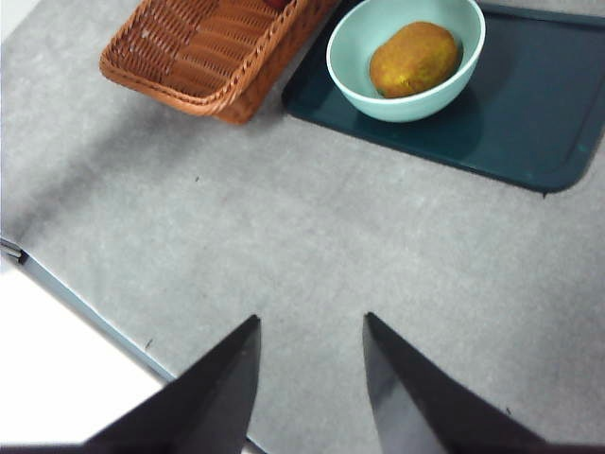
### To push the dull brown fruit toward the gripper, which side of it should your hand go on, right or left, as seen from the camera?
A: right
B: left
A

### To get rid of the part of the tray seen at 524,127 with a single half-width crop, which side should I cut away, right or left?
A: left
B: right
B

### Which way, left or right, should a helper shove the dull brown fruit, as seen by the camera, so the gap between it and the gripper shrinks?
A: left
B: right
A

